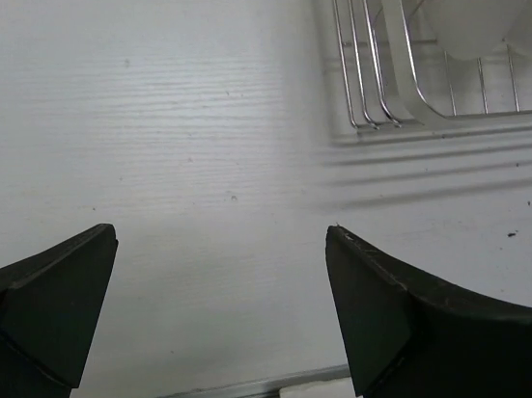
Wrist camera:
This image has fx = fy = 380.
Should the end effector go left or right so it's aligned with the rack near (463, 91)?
I'd say right.
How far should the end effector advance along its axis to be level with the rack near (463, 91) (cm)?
Around 19.1 centimetres forward.
